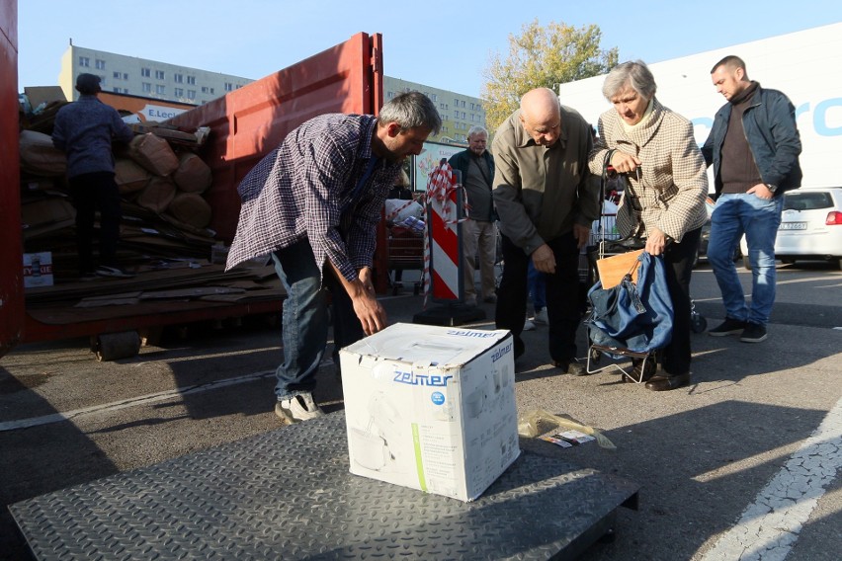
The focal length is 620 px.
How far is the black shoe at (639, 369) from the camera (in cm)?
360.9
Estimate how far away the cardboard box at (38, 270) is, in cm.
478.5
